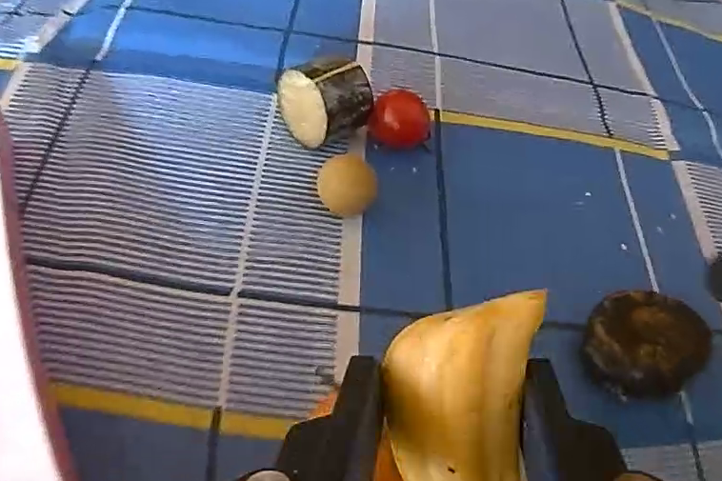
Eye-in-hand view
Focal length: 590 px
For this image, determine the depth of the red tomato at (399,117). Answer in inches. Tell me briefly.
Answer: Looking through the camera, the red tomato at (399,117) is about 9.7in away.
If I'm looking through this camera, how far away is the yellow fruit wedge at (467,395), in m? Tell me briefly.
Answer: Along the camera's viewing axis, the yellow fruit wedge at (467,395) is 0.105m out.
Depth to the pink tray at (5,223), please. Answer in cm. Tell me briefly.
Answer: The distance between the lens and the pink tray at (5,223) is 15.1cm.
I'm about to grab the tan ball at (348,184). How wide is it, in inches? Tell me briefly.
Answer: A grasp on the tan ball at (348,184) requires a jaw opening of about 0.9in.
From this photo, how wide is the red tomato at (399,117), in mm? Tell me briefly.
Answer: A grasp on the red tomato at (399,117) requires a jaw opening of about 27mm.
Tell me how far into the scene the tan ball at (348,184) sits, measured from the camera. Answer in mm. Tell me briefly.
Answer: In this image, the depth of the tan ball at (348,184) is roughly 219mm.
